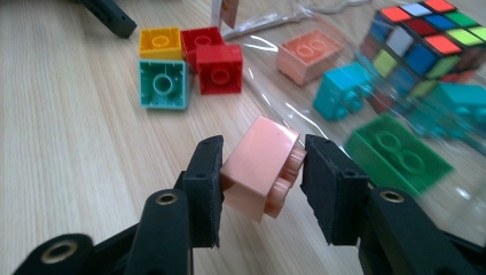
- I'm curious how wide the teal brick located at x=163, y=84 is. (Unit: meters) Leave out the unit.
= 0.032
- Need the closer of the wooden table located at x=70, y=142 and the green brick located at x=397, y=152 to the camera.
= green brick
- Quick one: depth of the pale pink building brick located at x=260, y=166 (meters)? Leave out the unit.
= 0.080
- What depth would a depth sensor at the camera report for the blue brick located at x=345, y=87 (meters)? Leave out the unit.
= 0.158
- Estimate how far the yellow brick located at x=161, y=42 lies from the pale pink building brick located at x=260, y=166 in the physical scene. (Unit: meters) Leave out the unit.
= 0.165
